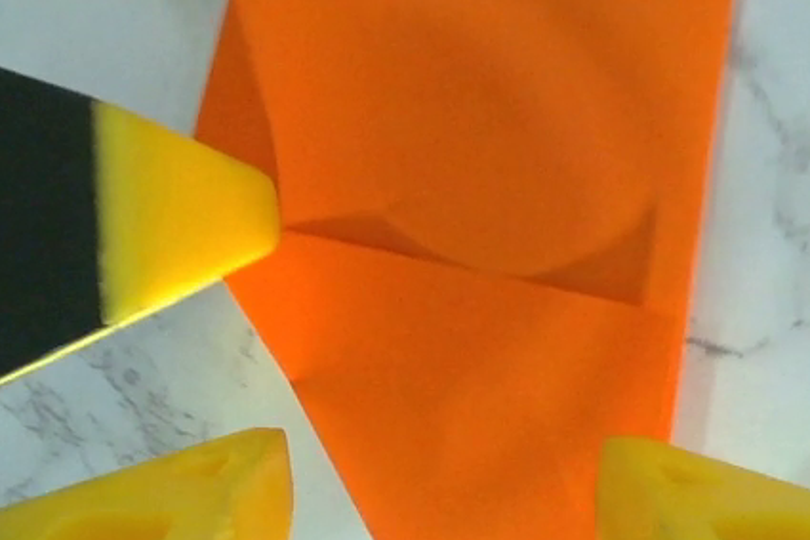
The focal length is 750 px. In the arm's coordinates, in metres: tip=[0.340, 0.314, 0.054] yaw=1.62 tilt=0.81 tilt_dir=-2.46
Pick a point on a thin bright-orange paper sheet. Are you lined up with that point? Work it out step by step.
Thin bright-orange paper sheet: pixel (477, 27)
Spot straight below the gripper: (570, 434)
Gap right in the image ≈ -0.014 m
Gap up in the image ≈ 0.075 m
Image right, in the arm's axes = (cos(yaw), sin(yaw)) = (cos(1.62), sin(1.62)) = (-0.049, 0.999)
Image up, in the arm's axes = (-sin(yaw), cos(yaw)) = (-0.999, -0.049)
Move = gap right · image right + gap up · image up = -0.014 · (-0.049, 0.999) + 0.075 · (-0.999, -0.049) = (-0.074, -0.018) m
New position = tip + move = (0.340, 0.314) + (-0.074, -0.018) = (0.266, 0.296) m
Length of the move = √((-0.074)² + (-0.018)²) = 0.076 m
Lined up (within 0.02 m)? 0.076 ≥ 0.02, so no
